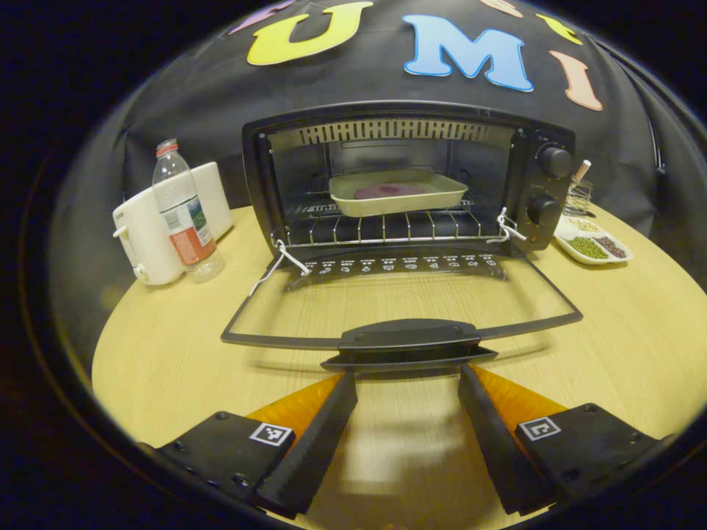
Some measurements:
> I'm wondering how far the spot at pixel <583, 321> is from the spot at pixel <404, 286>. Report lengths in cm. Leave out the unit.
21.1
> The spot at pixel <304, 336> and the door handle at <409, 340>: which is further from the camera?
spot at pixel <304, 336>
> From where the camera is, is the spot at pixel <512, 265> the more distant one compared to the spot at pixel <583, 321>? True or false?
true
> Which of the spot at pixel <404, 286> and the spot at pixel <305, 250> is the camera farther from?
spot at pixel <305, 250>
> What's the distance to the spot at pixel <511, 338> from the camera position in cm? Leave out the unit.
16.7
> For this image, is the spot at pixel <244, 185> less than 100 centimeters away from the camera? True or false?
true
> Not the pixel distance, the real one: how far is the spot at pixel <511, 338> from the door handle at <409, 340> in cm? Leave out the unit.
11.2
